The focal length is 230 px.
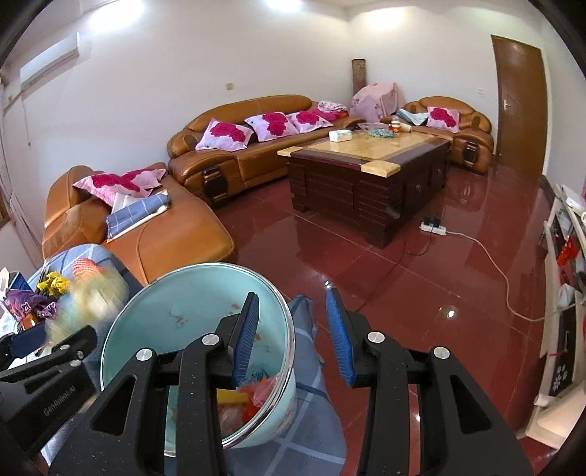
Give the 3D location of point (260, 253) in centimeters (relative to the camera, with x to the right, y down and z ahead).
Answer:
(-16.5, 7.7, 129.2)

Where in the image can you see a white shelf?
(551, 268)

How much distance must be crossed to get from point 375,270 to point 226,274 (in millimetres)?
919

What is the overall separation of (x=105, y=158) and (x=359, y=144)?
2.480 meters

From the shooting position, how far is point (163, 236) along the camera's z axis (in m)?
0.816

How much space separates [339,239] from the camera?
1.281 meters

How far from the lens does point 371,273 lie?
1.025 m

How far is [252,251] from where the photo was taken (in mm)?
1325

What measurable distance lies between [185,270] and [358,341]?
0.245 meters

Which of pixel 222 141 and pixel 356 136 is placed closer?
pixel 356 136

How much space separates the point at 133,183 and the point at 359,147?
1.545 metres

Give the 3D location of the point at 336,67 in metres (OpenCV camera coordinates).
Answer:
(0.833, -3.101, 3.120)

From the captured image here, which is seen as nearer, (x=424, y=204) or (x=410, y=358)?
(x=410, y=358)

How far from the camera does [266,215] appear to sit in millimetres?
1648

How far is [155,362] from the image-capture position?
0.204ft

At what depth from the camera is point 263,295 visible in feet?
0.773

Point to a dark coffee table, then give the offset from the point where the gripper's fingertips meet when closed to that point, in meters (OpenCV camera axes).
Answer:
[366, 183], offset (0.365, -0.308, 0.889)

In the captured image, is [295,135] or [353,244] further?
[295,135]

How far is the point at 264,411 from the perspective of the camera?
0.119 metres
